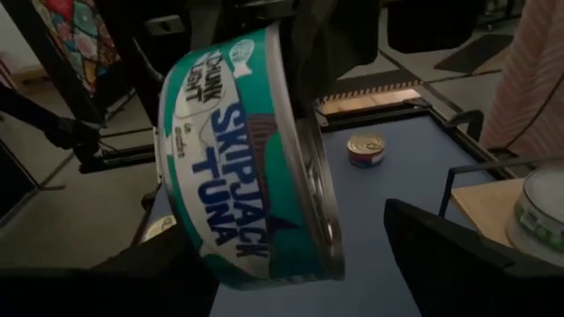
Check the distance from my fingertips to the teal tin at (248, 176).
around 53 millimetres
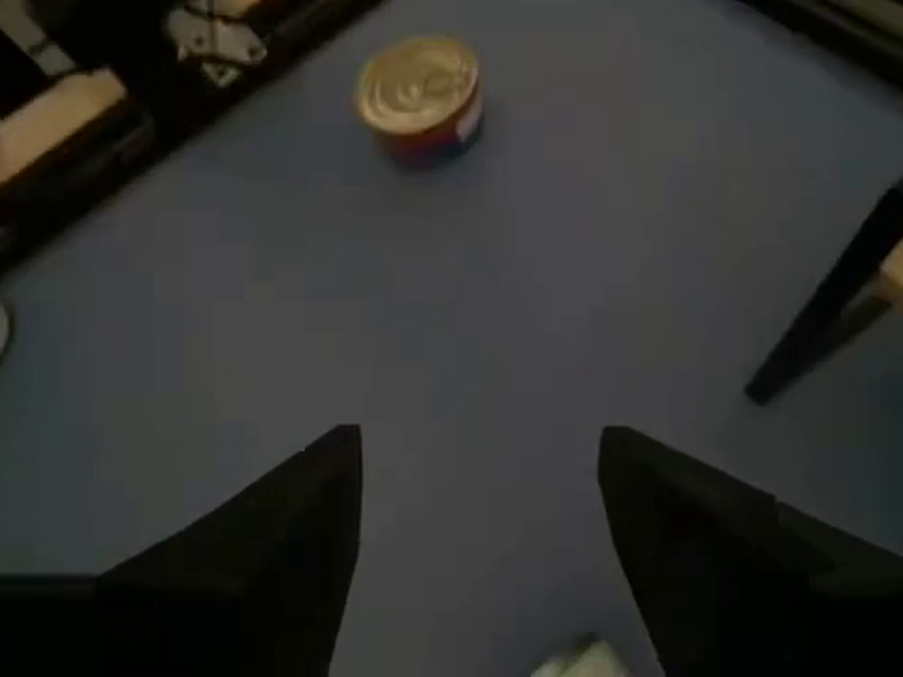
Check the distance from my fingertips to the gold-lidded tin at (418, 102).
around 345 millimetres
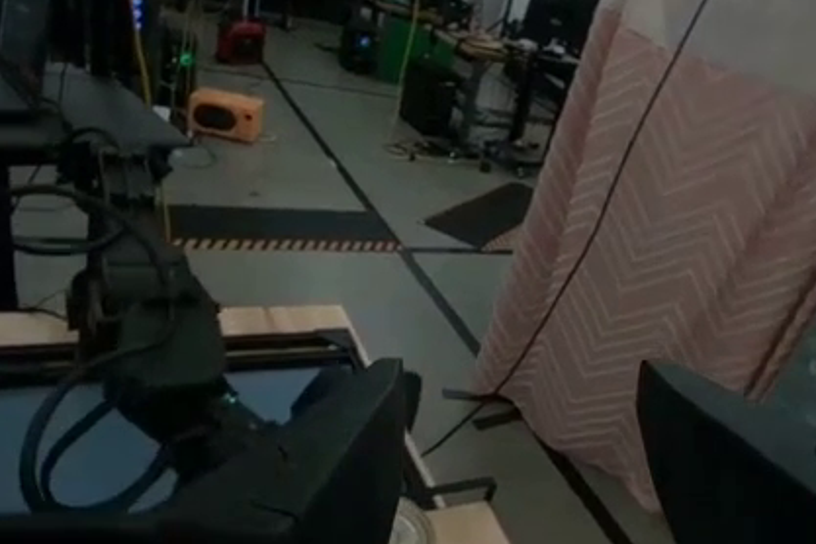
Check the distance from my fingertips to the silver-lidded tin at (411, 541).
around 432 millimetres
